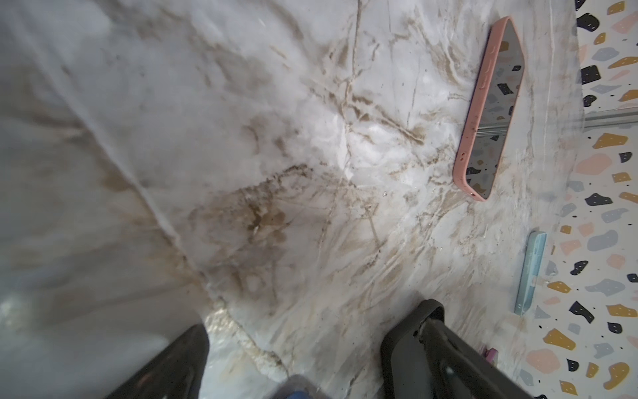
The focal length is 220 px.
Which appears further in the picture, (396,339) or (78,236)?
(396,339)

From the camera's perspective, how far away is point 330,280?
13.6 cm

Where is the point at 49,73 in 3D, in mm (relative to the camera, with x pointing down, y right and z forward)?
(-36, -74, 63)

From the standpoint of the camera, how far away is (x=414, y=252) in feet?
0.616

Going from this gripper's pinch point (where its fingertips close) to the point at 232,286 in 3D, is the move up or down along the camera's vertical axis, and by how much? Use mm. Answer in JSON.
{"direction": "up", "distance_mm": 18}

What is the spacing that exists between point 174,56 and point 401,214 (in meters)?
0.155

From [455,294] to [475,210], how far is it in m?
0.089

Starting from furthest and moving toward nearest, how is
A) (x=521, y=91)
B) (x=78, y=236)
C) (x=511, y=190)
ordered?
(x=511, y=190) → (x=521, y=91) → (x=78, y=236)

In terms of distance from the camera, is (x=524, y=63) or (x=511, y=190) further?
(x=511, y=190)

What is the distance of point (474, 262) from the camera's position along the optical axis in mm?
268

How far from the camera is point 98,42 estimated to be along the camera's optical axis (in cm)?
6.7

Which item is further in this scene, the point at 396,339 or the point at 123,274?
the point at 396,339

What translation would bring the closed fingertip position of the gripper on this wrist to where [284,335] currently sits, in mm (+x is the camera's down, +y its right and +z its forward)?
(13, -15, 28)

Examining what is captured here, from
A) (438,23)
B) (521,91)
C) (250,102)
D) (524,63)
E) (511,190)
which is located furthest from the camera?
(511,190)

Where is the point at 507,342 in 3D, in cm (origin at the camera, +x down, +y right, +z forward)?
(23.5, 36.7, 42.5)

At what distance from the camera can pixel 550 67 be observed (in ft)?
1.100

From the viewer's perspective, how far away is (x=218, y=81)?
0.087 meters

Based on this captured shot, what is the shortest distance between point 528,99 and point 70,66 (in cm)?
43.7

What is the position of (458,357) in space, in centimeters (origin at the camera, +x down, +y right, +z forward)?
(4.4, 4.6, 7.1)

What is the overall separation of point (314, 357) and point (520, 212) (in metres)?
0.393

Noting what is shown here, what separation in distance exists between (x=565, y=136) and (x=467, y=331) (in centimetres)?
46.5

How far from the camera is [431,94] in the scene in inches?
6.65

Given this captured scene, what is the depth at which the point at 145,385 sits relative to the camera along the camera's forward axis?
6.4 cm

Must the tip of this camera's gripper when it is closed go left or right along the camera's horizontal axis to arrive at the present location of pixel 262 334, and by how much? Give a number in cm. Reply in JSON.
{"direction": "left", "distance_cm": 2.6}

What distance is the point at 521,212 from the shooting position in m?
0.356

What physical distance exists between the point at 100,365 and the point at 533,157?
51.4 cm

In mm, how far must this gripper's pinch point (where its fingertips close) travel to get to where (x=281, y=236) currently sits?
45
